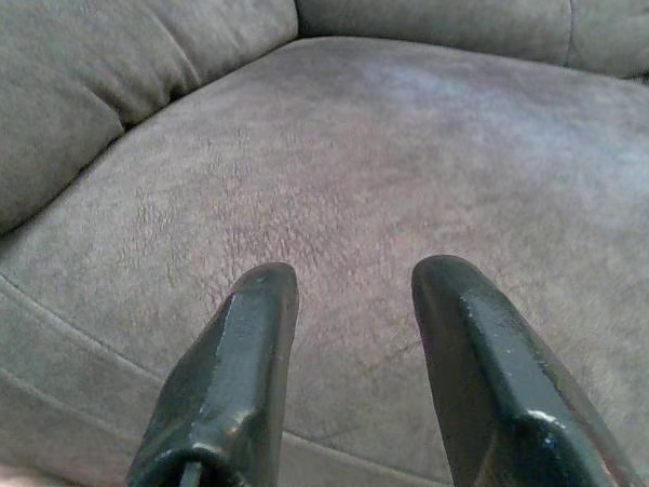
The camera sees the seat cushion near column 384, row 177 at a depth of 237 mm.
For point column 386, row 308 versus point column 513, row 3, closer to the camera is point column 386, row 308.
The distance separating the seat cushion near column 384, row 177 and point column 386, row 308 is roughly 79 mm.
Given point column 66, row 125 and point column 394, row 384, the farther one from the lens is point column 66, row 125.
